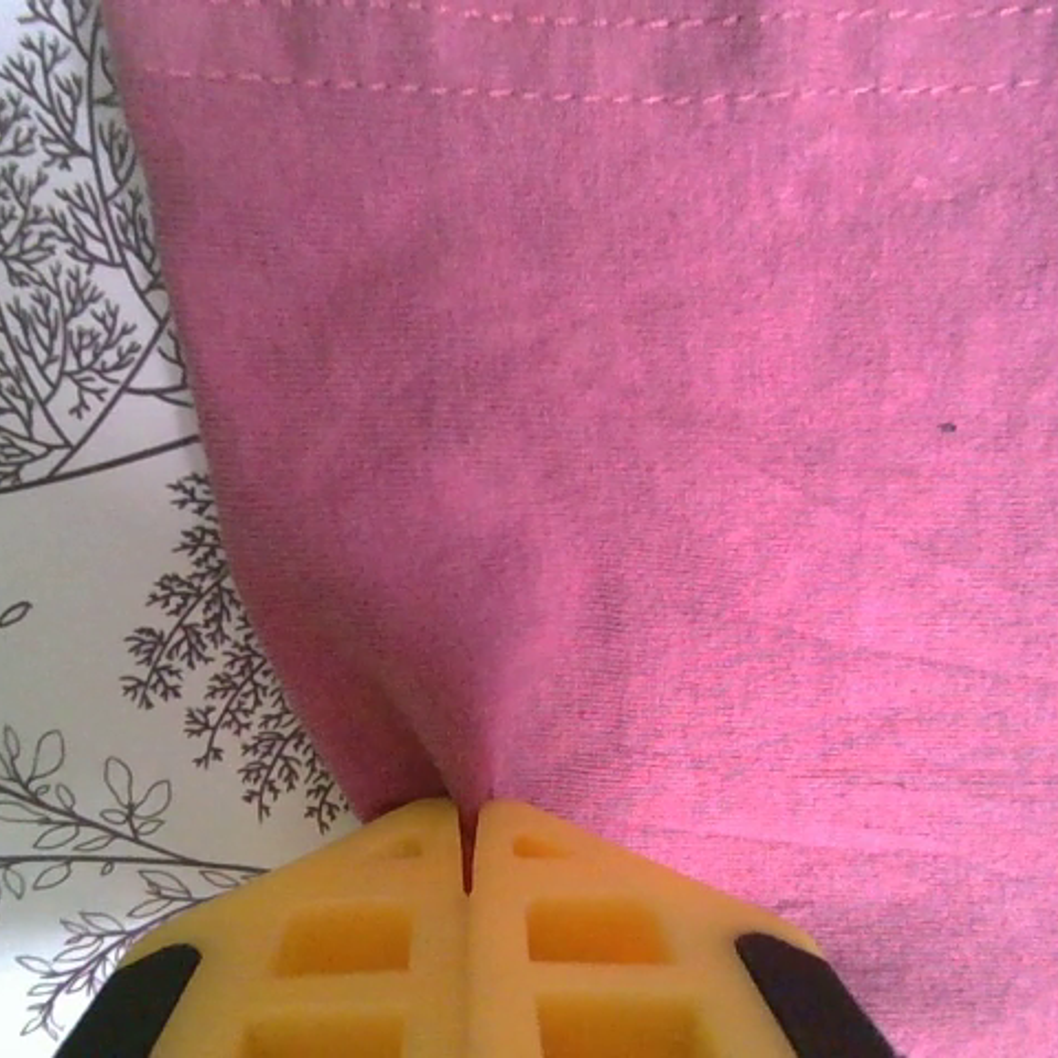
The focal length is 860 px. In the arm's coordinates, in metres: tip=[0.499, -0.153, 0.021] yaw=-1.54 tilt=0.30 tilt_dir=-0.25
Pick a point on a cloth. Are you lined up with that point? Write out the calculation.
Cloth: pixel (671, 364)
Going straight down, the gripper lands at: (465, 838)
Offset right in the image ≈ 0.022 m
Offset up in the image ≈ 0.051 m
Image right, in the arm's axes = (cos(yaw), sin(yaw)) = (cos(-1.54), sin(-1.54)) = (0.031, -1.000)
Image up, in the arm's axes = (-sin(yaw), cos(yaw)) = (1.000, 0.031)
Move = offset right × image right + offset up × image up = 0.022 × (0.031, -1.000) + 0.051 × (1.000, 0.031) = (0.052, -0.020) m
Target = tip + move = (0.499, -0.153) + (0.052, -0.020) = (0.551, -0.173) m
Distance to move = √(0.052² + (-0.020)²) = 0.056 m
Lined up (within 0.02 m)? 0.056 ≥ 0.02, so no
